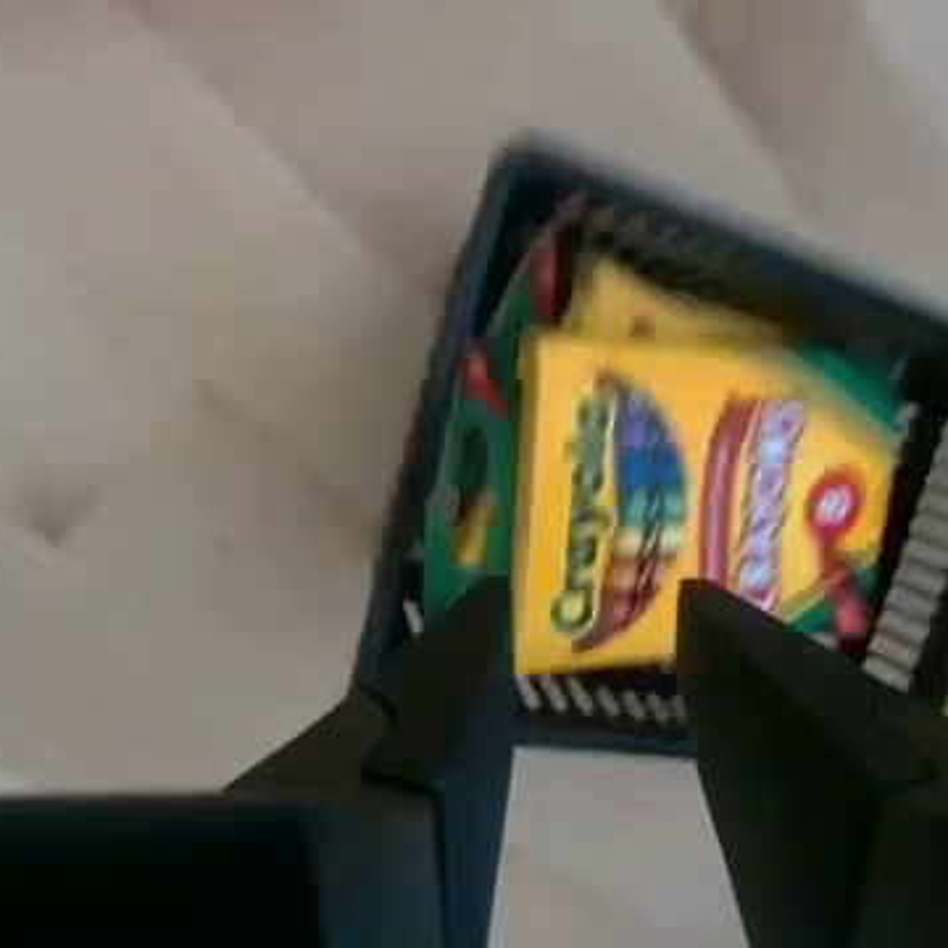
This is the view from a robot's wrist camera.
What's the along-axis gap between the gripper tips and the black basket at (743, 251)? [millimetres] 83
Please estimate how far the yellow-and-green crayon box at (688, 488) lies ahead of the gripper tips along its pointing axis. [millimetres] 76
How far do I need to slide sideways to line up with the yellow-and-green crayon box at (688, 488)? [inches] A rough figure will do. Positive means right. 1
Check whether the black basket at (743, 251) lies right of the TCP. yes
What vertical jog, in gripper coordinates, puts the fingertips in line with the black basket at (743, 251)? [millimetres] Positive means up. 36
